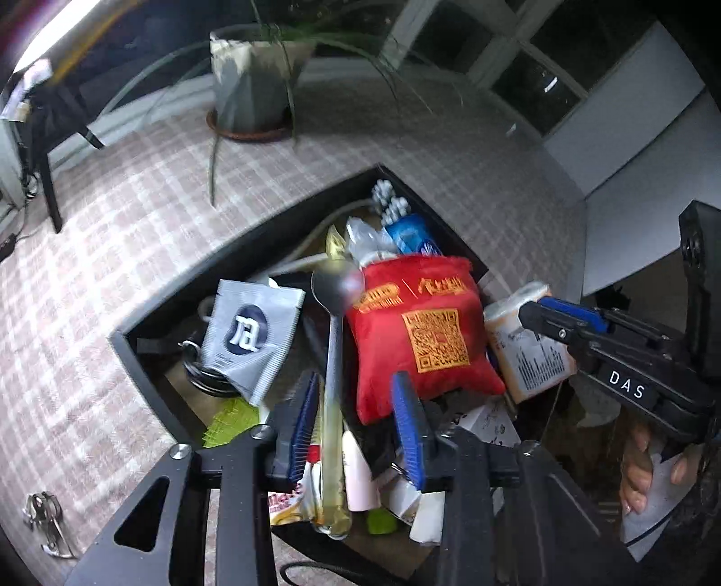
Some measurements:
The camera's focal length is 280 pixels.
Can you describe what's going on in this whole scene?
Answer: A black gripper with blue pads reaches over a dark open box crammed with odds and ends, including a red pouch, a silver sachet and a long spoon. The box sits on a checked cloth, with a potted plant and a bunch of keys nearby. A hand and a second gripper are visible on the right.
Is the red pouch at (424, 334) at less than 10 inches from the camera? Reply YES or NO.
Answer: YES.
Tell me which of the surface at (507, 245) and the surface at (377, 378) sits nearer to the lens.
Answer: The surface at (377, 378).
How far do you reckon the surface at (377, 378) is from the grey sachet at (248, 334), in inches?
Answer: 3.5 inches.
Does the grey spoon at (332, 361) fall at a range of less than 4 inches from the camera? Reply YES or NO.
Answer: NO.
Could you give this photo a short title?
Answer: Gripper over a cluttered box
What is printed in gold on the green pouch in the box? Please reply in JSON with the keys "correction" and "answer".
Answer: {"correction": "The pouch is red, not green.", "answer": "A QR code with some lettering above it"}
